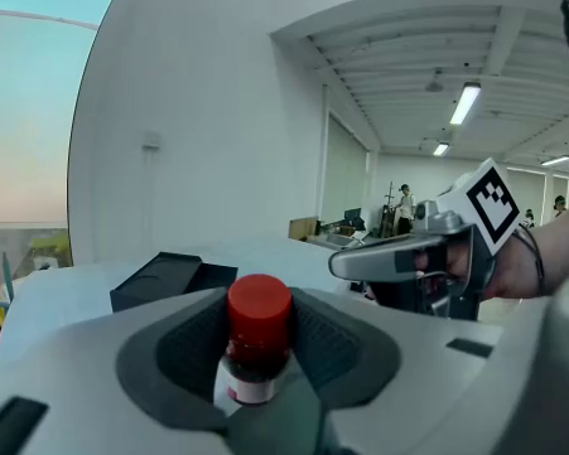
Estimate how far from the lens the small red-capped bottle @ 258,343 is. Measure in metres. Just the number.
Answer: 0.09
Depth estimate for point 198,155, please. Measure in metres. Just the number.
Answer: 0.95
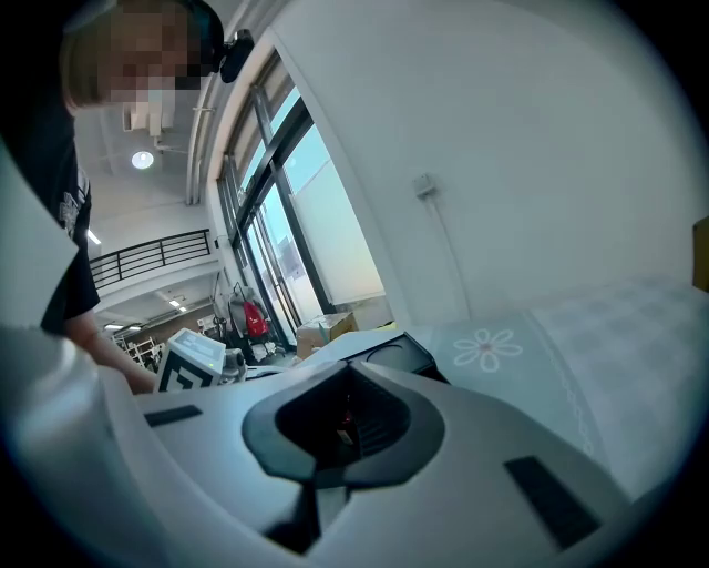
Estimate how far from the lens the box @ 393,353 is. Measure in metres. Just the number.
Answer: 0.34
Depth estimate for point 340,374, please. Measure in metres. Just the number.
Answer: 0.09
